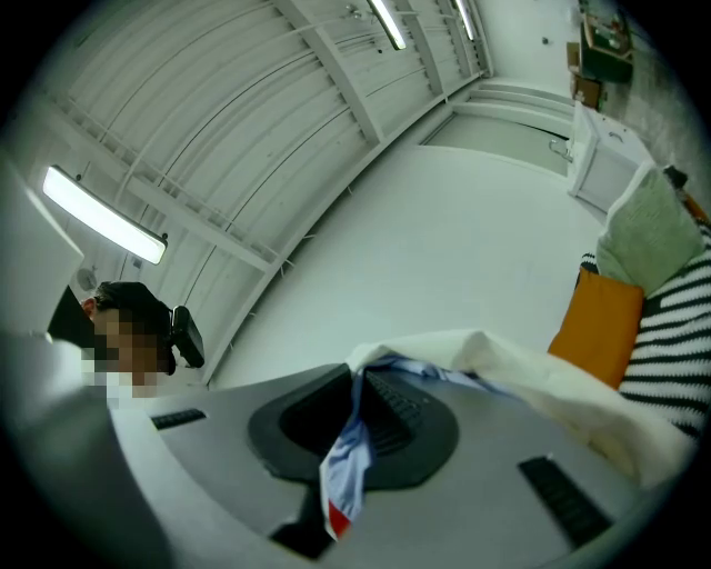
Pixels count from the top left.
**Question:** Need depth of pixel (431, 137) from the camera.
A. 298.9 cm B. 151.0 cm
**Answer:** B. 151.0 cm

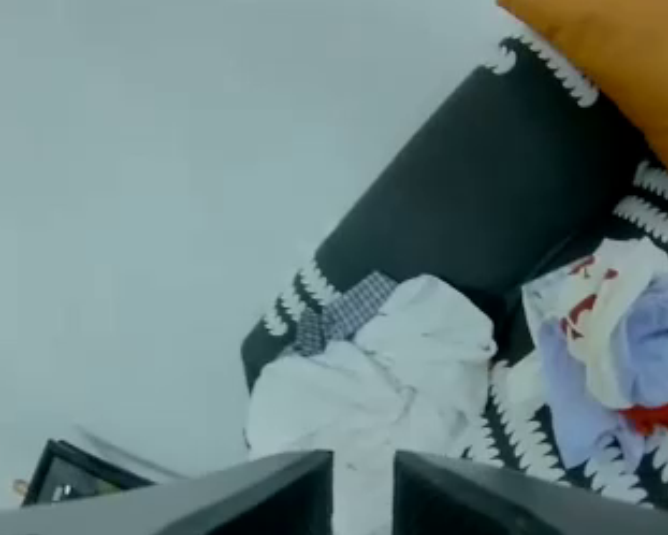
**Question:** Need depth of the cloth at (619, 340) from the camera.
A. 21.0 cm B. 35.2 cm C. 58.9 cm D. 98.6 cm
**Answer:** A. 21.0 cm

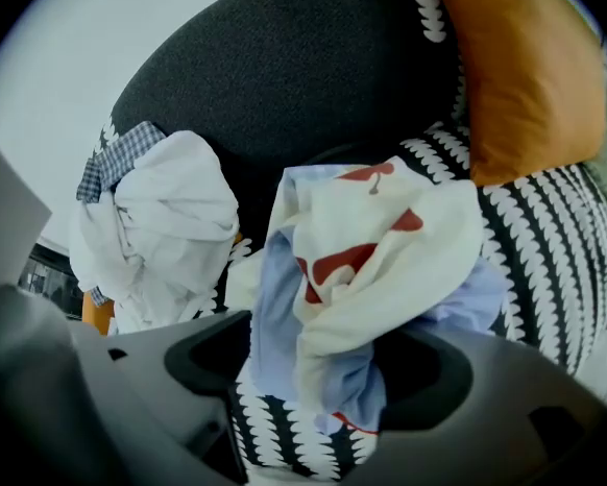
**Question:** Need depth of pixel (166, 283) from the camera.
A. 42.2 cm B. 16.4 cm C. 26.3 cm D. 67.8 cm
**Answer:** B. 16.4 cm

